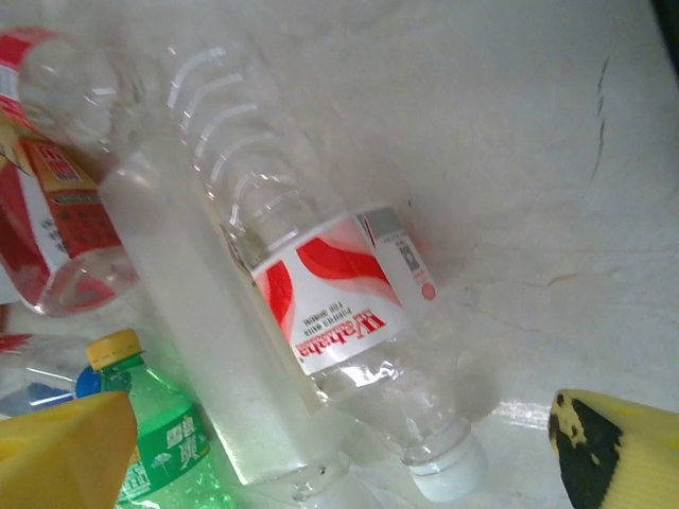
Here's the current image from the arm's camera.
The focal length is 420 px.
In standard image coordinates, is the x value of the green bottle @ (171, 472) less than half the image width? Yes.
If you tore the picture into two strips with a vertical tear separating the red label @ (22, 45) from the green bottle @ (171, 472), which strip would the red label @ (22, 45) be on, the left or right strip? Left.
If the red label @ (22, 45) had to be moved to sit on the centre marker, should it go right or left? Right.
